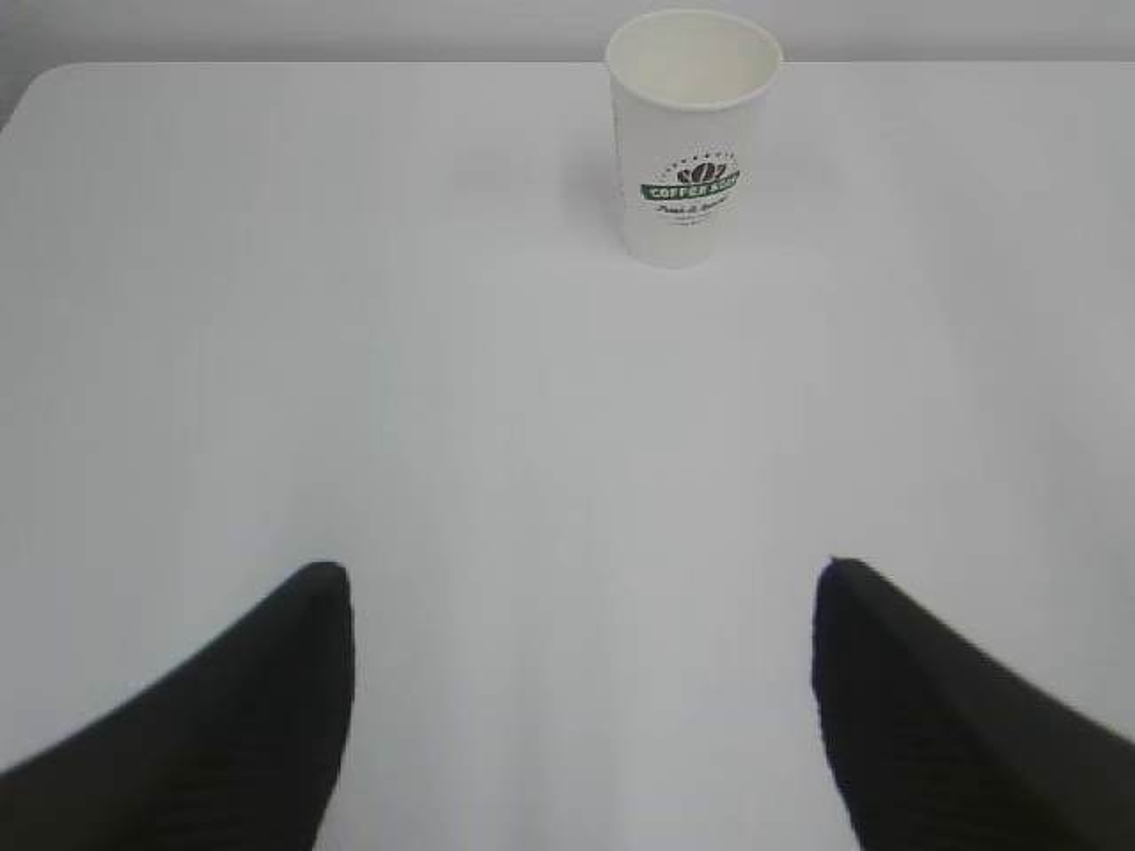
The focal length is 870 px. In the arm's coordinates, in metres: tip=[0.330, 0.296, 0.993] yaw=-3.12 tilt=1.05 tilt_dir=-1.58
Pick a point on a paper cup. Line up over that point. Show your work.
Paper cup: at (690, 132)
Spot straight below the gripper: below the image
Offset right in the image ≈ 0.064 m
Offset up in the image ≈ 0.327 m
Image right, in the arm's axes = (cos(yaw), sin(yaw)) = (cos(-3.12), sin(-3.12)) = (-1.000, -0.022)
Image up, in the arm's axes = (-sin(yaw), cos(yaw)) = (0.022, -1.000)
Move = offset right * image right + offset up * image up = 0.064 * (-1.000, -0.022) + 0.327 * (0.022, -1.000) = (-0.057, -0.328) m
Target = tip + move = (0.330, 0.296) + (-0.057, -0.328) = (0.273, -0.032) m
Length of the move = sqrt((-0.057)^2 + (-0.328)^2) = 0.333 m
Lined up before moving (within 0.02 m)? 0.333 >= 0.02, so no
